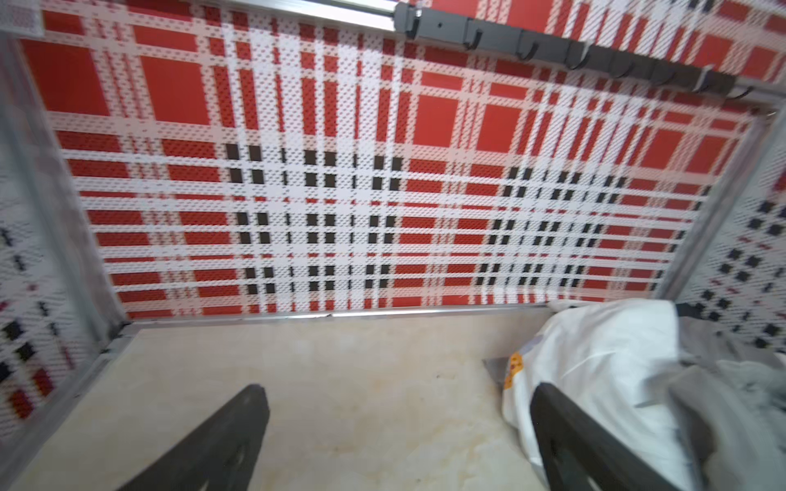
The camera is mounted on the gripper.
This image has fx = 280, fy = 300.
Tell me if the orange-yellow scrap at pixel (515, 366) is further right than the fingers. Yes
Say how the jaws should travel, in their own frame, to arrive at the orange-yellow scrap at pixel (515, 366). Right: 17.0 centimetres, down: 23.7 centimetres, forward: 21.5 centimetres
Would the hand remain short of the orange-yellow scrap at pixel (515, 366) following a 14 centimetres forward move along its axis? Yes
